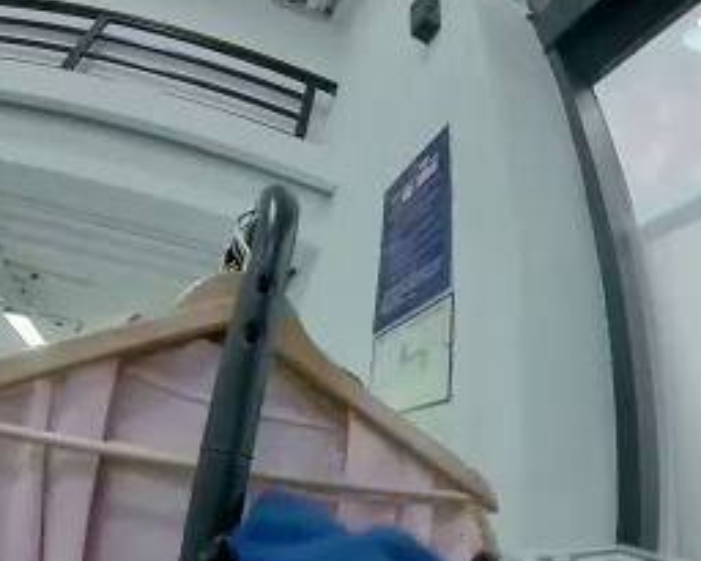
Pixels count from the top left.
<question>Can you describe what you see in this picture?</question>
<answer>You see a wooden hanger on a dark rack with pale pink fabric behind it and something blue in front, in a white-walled interior with a blue poster, an upper-level railing and a dark-framed window or door.</answer>
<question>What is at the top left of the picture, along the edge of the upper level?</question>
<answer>A dark metal railing</answer>
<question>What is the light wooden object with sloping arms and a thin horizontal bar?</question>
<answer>A clothes hanger</answer>
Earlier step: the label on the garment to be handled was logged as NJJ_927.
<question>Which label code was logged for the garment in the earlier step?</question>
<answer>The logged label code was NJJ_927.</answer>
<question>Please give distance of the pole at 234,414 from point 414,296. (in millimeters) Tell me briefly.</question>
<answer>My estimate is 759 millimetres.</answer>
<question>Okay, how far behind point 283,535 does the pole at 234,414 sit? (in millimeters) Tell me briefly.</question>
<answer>My estimate is 33 millimetres.</answer>
